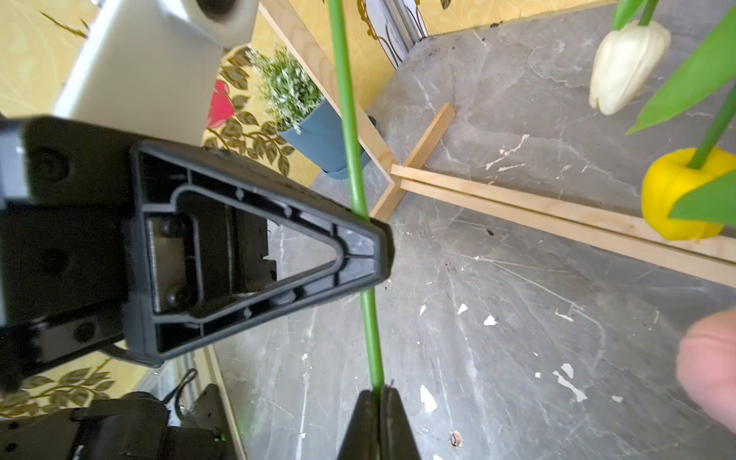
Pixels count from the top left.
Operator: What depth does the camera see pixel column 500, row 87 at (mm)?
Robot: 420 millimetres
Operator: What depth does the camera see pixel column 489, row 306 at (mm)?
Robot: 269 millimetres
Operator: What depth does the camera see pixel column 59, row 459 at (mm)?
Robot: 244 millimetres
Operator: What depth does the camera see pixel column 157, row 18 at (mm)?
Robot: 92 millimetres
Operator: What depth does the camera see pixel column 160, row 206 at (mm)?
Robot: 84 millimetres
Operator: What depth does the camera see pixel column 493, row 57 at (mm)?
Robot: 467 millimetres
